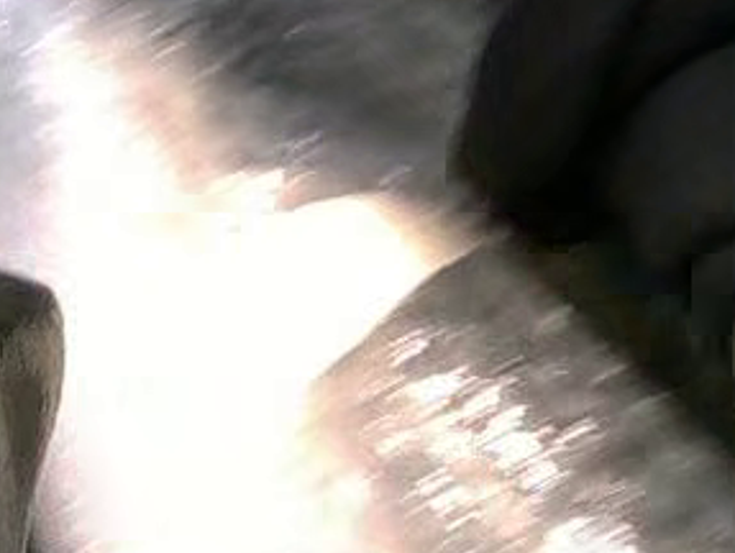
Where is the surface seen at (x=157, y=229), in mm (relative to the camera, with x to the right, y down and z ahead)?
(-34, -8, 165)

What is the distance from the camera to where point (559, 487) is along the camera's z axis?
124 millimetres

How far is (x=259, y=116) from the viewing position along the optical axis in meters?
0.18

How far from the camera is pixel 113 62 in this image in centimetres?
19.3

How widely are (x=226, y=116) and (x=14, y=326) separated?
0.348 ft

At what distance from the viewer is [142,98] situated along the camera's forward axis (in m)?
0.18

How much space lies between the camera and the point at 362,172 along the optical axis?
0.17 meters

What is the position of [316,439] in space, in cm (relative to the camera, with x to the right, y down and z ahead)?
(-0.7, 2.2, 14.1)

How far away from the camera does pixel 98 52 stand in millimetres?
197

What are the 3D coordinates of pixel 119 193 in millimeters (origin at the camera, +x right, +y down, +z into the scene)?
(-42, -14, 172)

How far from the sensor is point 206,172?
0.17 m

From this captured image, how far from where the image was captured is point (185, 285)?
0.520 feet

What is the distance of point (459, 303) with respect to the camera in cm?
14.6
